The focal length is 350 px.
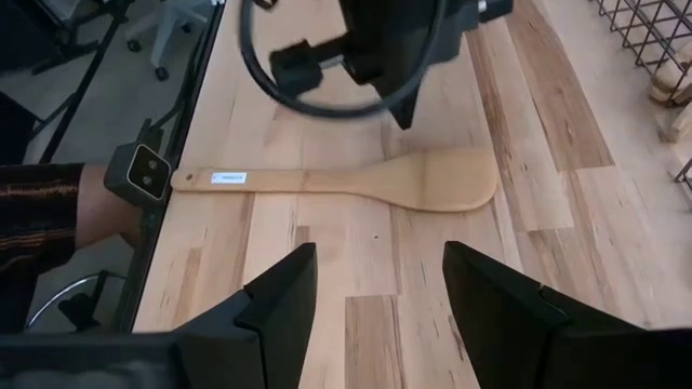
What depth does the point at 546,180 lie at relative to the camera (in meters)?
0.281

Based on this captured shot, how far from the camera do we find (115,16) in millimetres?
2342

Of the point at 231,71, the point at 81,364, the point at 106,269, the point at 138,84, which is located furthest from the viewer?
the point at 138,84

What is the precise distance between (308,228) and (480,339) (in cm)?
23.0

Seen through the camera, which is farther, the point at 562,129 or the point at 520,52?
the point at 520,52

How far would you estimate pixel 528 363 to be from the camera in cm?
6.4

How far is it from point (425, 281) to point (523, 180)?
0.117 m

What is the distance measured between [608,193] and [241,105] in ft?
1.179

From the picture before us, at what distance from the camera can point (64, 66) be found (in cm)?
216.2

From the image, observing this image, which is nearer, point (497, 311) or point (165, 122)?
point (497, 311)

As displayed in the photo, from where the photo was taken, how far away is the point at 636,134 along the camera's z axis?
0.935ft

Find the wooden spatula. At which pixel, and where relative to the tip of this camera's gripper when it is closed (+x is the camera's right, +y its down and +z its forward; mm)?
[357, 179], offset (-6, -32, 207)

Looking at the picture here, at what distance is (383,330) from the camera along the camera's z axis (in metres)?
0.250

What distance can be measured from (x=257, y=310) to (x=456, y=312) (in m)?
0.056

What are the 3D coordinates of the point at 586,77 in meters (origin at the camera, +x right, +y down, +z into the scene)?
(0.218, -0.109, 0.322)

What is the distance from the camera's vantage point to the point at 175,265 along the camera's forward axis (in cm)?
31.0

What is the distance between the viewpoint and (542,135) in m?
0.301

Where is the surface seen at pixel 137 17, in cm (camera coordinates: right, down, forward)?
(-139.7, -115.4, 225.7)
